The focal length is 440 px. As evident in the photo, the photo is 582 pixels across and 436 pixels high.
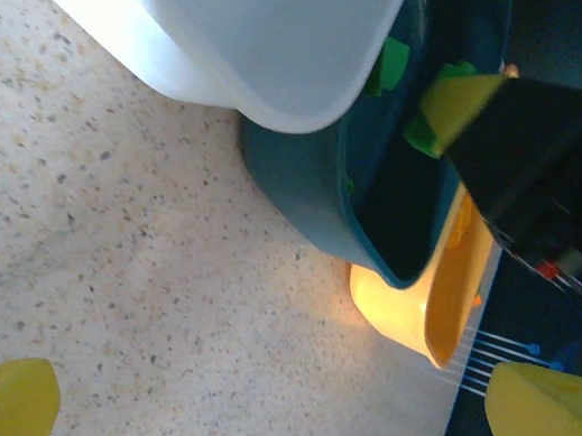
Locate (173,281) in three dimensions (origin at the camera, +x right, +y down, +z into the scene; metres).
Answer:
(-0.055, 0.030, 0.200)

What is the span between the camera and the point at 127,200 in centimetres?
17.2

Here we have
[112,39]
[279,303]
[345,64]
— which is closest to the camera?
[112,39]

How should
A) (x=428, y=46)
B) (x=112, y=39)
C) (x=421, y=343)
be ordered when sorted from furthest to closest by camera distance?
1. (x=428, y=46)
2. (x=421, y=343)
3. (x=112, y=39)

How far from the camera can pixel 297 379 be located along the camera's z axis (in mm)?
311

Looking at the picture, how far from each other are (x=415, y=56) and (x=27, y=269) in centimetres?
31.8

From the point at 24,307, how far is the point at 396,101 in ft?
0.957

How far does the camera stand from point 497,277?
0.907m

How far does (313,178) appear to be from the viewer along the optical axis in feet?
0.604

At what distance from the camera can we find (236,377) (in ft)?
0.826

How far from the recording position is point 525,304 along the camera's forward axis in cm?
86.1

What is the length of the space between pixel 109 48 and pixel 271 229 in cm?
13.5

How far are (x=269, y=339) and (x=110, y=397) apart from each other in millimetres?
111

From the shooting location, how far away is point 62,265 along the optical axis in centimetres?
15.5

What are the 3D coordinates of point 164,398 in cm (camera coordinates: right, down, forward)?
(-6.2, 8.8, 20.9)

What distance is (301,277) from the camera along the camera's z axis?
291 millimetres

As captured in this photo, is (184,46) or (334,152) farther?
(334,152)

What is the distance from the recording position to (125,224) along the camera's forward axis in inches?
6.84

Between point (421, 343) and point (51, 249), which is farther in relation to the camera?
point (421, 343)

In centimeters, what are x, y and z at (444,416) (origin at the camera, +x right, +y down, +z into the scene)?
(25.7, 33.2, 73.9)

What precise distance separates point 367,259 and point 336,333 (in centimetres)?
14.8

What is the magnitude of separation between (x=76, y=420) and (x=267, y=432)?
0.153 m

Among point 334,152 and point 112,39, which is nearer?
point 112,39
